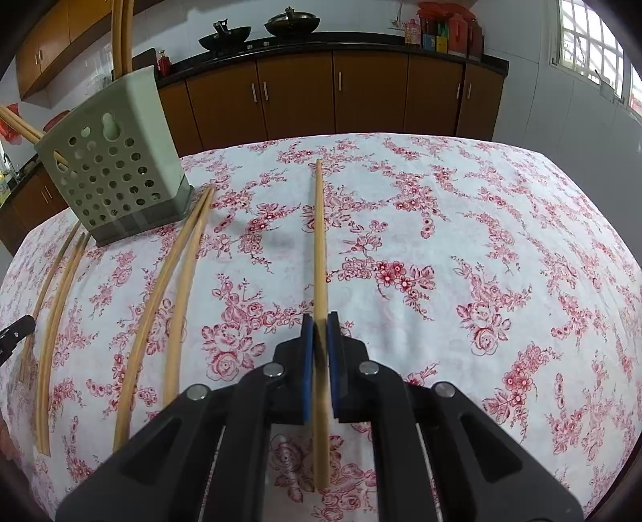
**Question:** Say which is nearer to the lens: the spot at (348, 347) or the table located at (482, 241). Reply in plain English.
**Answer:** Weighing the spot at (348, 347) against the table located at (482, 241) for camera distance, the nearer is the spot at (348, 347).

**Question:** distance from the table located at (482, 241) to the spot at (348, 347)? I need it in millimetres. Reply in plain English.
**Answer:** A straight line from the table located at (482, 241) to the spot at (348, 347) would be 144 mm long.

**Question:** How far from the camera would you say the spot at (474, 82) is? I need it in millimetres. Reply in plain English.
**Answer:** The spot at (474, 82) sits 959 mm from the camera.

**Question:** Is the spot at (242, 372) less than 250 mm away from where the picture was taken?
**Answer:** Yes

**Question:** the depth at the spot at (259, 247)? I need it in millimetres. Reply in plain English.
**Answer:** The estimated depth of the spot at (259, 247) from the camera is 168 mm.

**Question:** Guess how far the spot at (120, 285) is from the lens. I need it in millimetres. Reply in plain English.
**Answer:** Seen from the camera, the spot at (120, 285) lies at a depth of 150 mm.

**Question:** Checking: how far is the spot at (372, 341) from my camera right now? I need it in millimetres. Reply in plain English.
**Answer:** The camera sees the spot at (372, 341) at a depth of 120 mm.

